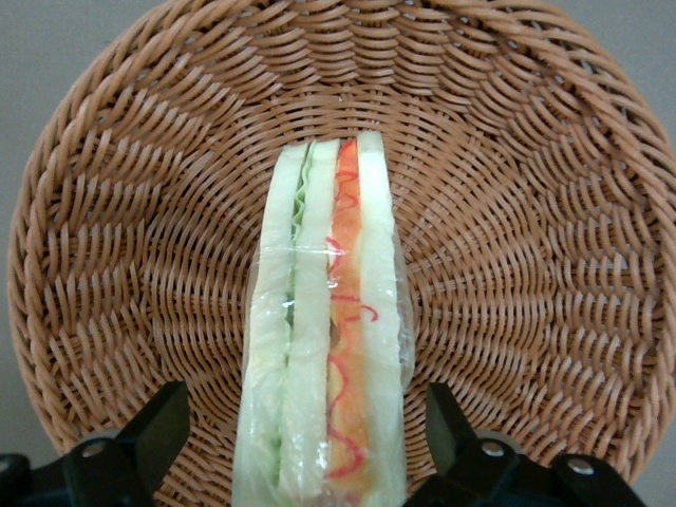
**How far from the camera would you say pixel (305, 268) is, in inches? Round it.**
It's roughly 6 inches from the lens.

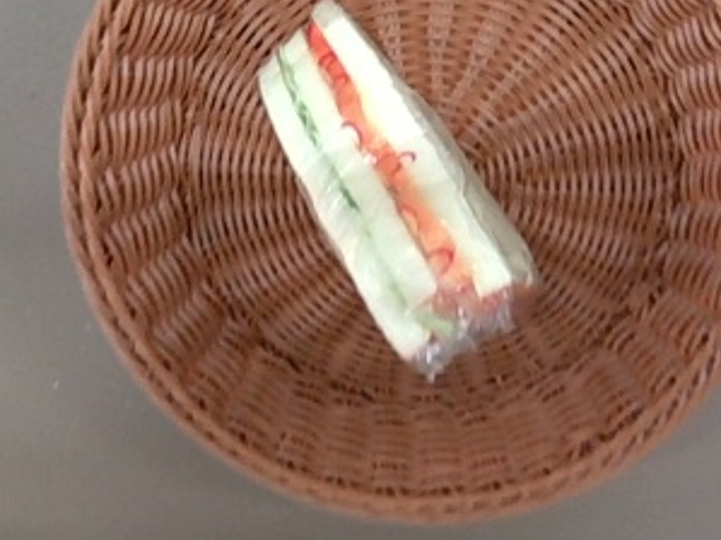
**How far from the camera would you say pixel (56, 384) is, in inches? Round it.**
It's roughly 19 inches from the lens.

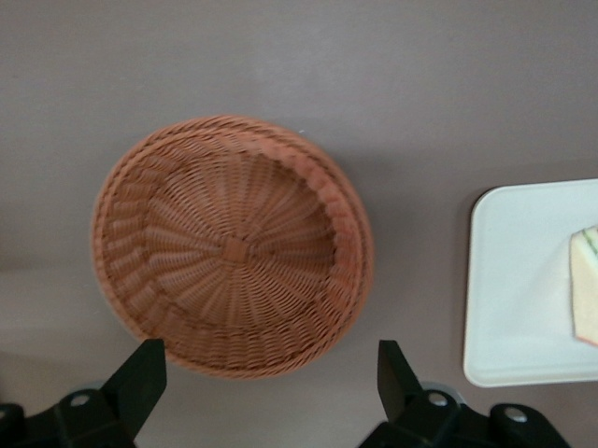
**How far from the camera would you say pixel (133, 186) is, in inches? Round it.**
It's roughly 14 inches from the lens.

